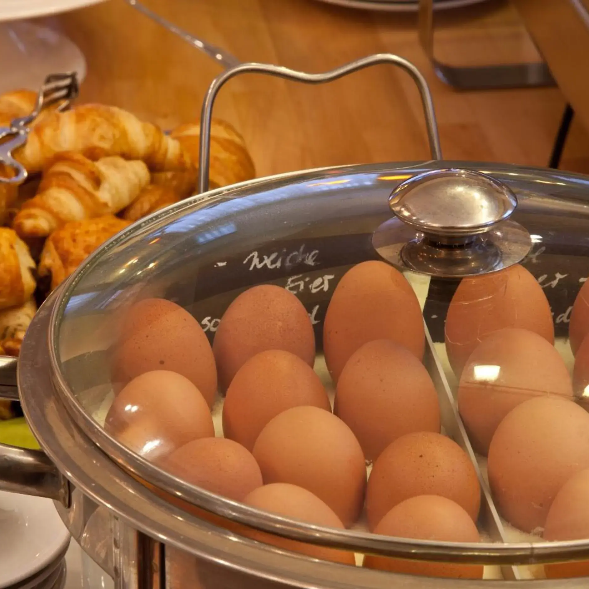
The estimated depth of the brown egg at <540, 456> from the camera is 590 mm.
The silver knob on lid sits 632 mm from the camera.
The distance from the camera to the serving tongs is 1036 mm.
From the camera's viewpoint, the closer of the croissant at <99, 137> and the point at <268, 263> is the point at <268, 263>.
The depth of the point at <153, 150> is 1035 mm.
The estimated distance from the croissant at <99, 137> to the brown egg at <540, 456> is 511 mm.
